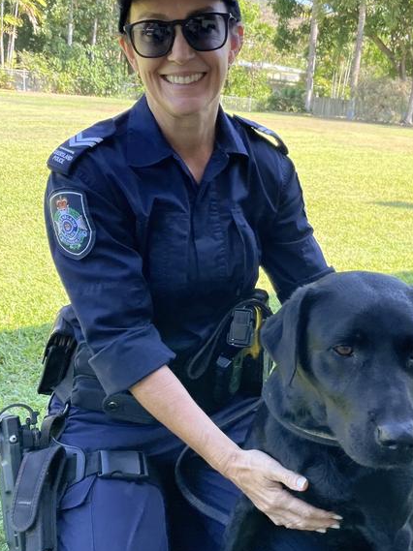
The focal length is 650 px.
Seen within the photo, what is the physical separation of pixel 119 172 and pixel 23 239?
14.2 feet

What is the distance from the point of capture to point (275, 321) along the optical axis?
1.69 meters

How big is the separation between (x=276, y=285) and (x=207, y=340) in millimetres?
406

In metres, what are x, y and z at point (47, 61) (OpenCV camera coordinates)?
(-7.70, -10.44, 32.23)

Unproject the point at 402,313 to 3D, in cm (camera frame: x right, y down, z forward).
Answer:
(48, 9, 155)

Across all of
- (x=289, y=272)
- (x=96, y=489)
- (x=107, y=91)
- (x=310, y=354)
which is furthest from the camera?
(x=107, y=91)

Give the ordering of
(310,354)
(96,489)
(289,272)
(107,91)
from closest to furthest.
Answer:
(310,354) < (96,489) < (289,272) < (107,91)

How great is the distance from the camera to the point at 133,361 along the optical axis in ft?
5.72

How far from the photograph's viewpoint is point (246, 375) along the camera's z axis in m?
2.28

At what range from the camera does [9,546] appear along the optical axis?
1.85m

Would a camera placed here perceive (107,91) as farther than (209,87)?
Yes

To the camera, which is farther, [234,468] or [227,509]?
[227,509]

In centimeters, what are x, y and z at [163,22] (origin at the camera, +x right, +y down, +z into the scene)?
(-12, -73, 188)

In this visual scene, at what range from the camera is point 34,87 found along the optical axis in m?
30.0

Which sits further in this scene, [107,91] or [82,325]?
[107,91]

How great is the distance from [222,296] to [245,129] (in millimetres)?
606

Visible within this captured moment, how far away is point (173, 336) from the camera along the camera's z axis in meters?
2.09

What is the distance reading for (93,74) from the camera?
31.7 metres

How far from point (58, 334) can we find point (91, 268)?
0.40 meters

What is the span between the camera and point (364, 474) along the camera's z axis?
5.24ft

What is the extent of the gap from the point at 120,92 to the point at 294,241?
31.7 meters

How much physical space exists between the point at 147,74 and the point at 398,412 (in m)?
1.21

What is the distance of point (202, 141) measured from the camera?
2.08 m
